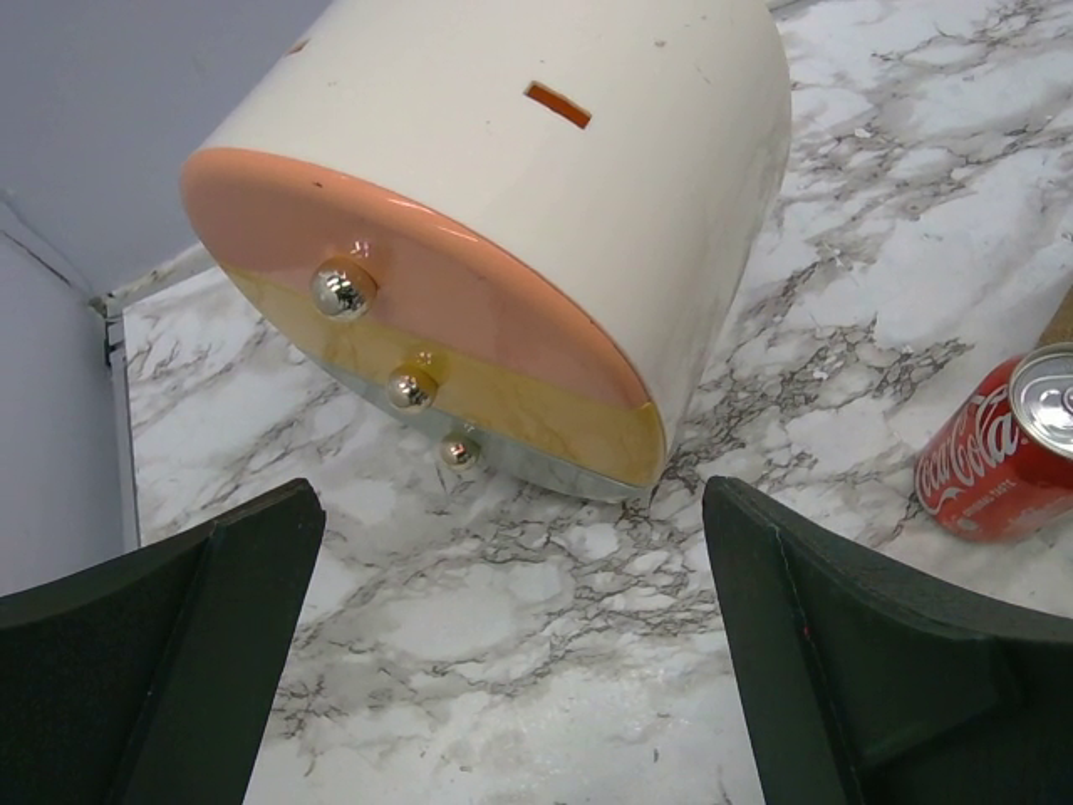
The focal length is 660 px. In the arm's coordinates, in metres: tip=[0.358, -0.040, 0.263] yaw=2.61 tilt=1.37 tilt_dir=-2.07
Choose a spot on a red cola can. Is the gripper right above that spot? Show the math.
Red cola can: at (993, 477)
Going straight down, the gripper lands at: (614, 649)
Offset right in the image ≈ 0.178 m
Offset up in the image ≈ 0.052 m
Image right, in the arm's axes = (cos(yaw), sin(yaw)) = (cos(2.61), sin(2.61)) = (-0.862, 0.507)
Image up, in the arm's axes = (-sin(yaw), cos(yaw)) = (-0.507, -0.862)
Move = offset right × image right + offset up × image up = 0.178 × (-0.862, 0.507) + 0.052 × (-0.507, -0.862) = (-0.180, 0.045) m
New position = tip + move = (0.358, -0.040) + (-0.180, 0.045) = (0.178, 0.005) m
Distance to move = √((-0.180)² + 0.045²) = 0.186 m
Lined up (within 0.02 m)? 0.186 ≥ 0.02, so no
